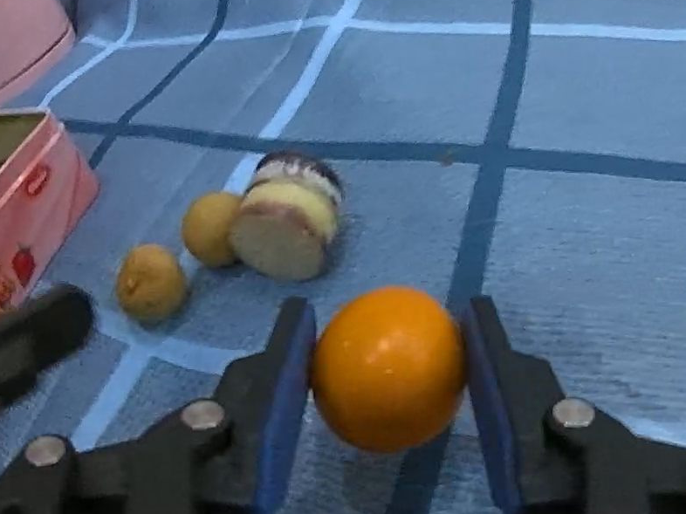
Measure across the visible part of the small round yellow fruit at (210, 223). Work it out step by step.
Physical size ≈ 2.7 cm
Endpoints: (208, 266), (212, 192)
Apparent size = √((212 − 208)² + (266 − 192)²) = 74 px
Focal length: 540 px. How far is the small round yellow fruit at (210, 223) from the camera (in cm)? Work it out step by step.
Depth = focal length × physical size / apparent size = 540 × 2.7 / 74 = 19.7 cm
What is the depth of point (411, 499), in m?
0.12
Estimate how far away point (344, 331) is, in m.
0.11
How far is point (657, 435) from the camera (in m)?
0.12
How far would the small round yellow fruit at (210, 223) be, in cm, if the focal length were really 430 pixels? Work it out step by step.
Depth = focal length × physical size / apparent size = 430 × 2.7 / 74 = 15.7 cm
